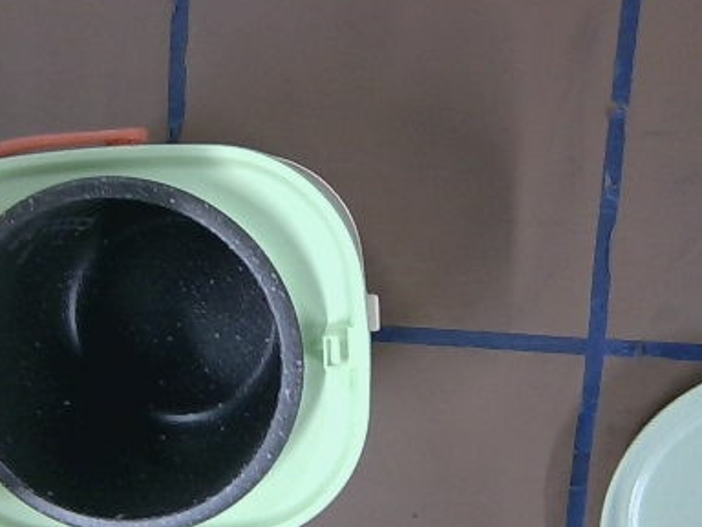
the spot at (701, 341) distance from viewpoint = 480 mm
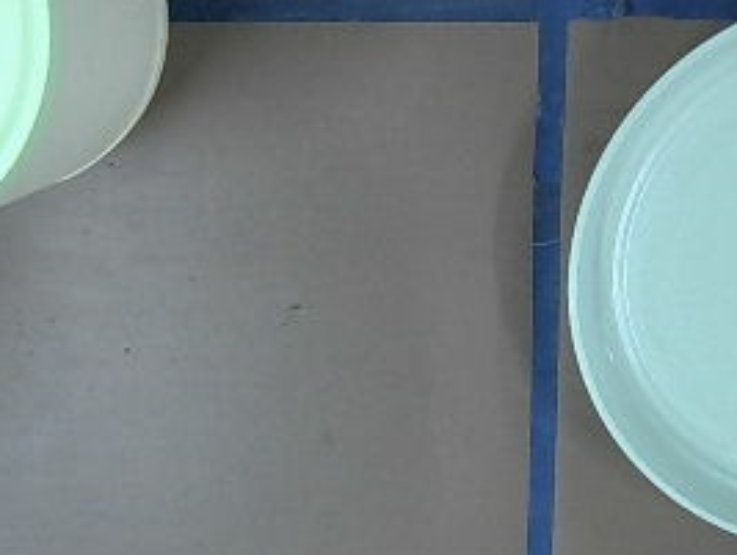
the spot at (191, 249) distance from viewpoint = 482 mm
